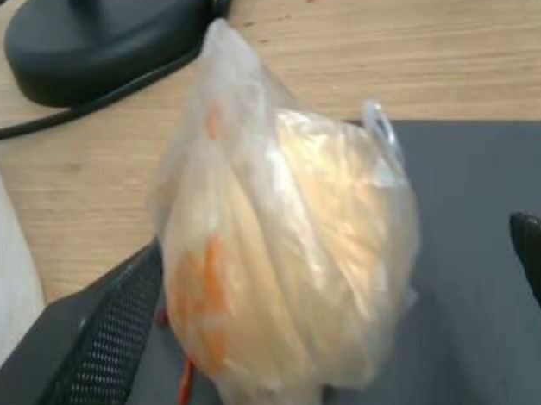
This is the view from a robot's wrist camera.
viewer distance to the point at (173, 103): 304 millimeters
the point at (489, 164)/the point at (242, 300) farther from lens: The point at (489, 164)
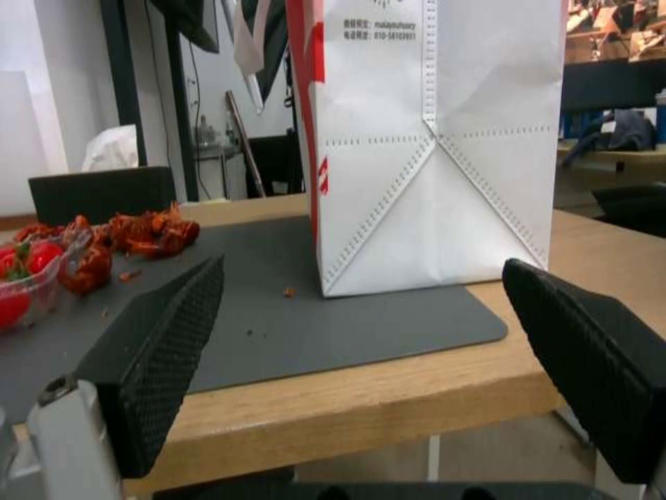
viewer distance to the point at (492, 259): 288 millimeters
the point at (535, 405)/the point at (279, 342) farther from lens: The point at (279, 342)
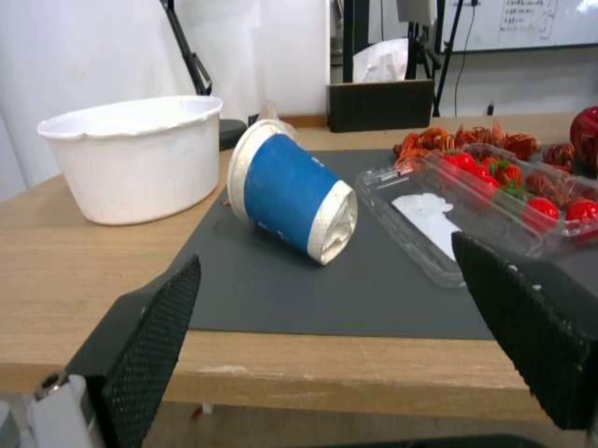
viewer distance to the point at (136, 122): 499 millimeters
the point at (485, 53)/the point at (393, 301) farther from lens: The point at (485, 53)
